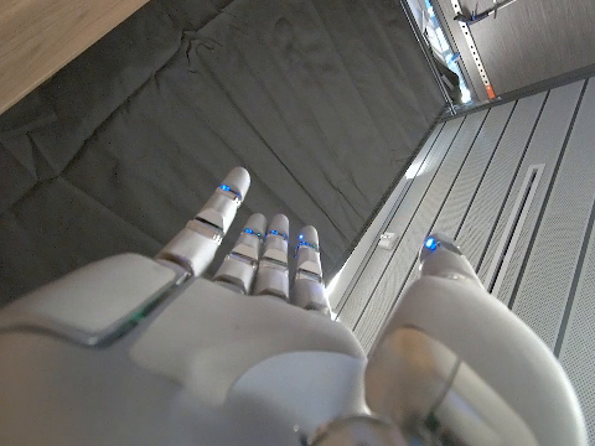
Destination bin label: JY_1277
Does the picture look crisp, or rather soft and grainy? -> Rather soft and grainy
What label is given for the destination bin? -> The destination bin's label is JY_1277.
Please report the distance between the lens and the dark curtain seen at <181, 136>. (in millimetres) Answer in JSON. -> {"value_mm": 715}
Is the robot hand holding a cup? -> No, it's empty.
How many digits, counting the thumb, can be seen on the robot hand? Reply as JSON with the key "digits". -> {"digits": 5}
